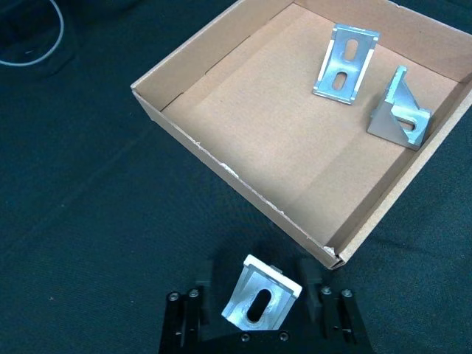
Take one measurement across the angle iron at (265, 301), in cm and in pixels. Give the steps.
Real size ≈ 3.5 cm
Endpoints: (235, 286), (287, 313)
Size in the image = √((287 - 235)² + (313 - 286)²) = 59 px
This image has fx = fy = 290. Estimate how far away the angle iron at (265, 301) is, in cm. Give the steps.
Depth = focal length · real size / size in the image = 290 · 3.5 / 59 = 17.2 cm
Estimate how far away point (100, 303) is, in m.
0.204
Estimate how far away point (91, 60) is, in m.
0.307
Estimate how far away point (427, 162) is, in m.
0.221
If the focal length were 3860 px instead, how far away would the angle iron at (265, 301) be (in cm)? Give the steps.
Depth = focal length · real size / size in the image = 3860 · 3.5 / 59 = 229.0 cm
